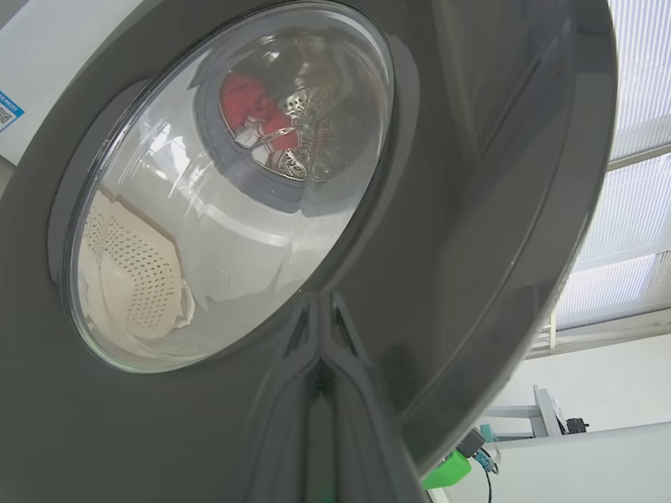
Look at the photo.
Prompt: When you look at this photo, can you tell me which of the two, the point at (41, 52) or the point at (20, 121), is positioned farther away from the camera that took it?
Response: the point at (20, 121)

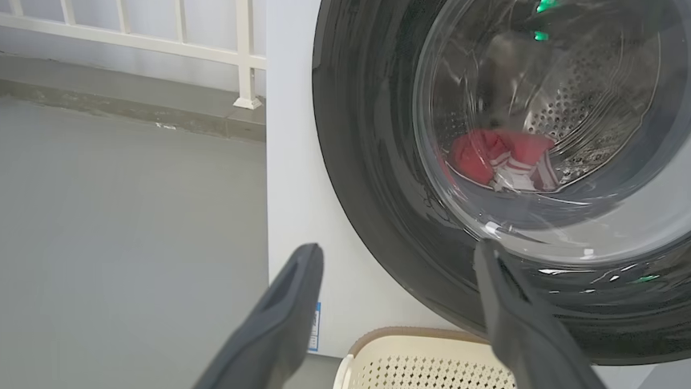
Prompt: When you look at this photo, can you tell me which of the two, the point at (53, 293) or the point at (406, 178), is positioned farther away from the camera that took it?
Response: the point at (53, 293)

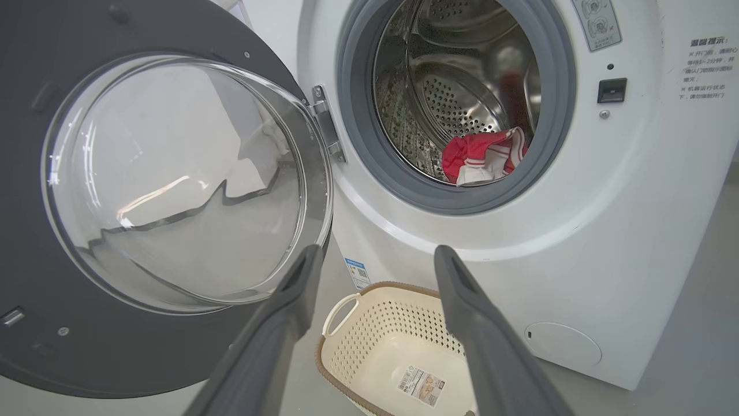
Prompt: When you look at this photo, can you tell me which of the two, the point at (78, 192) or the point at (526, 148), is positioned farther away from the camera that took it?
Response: the point at (526, 148)

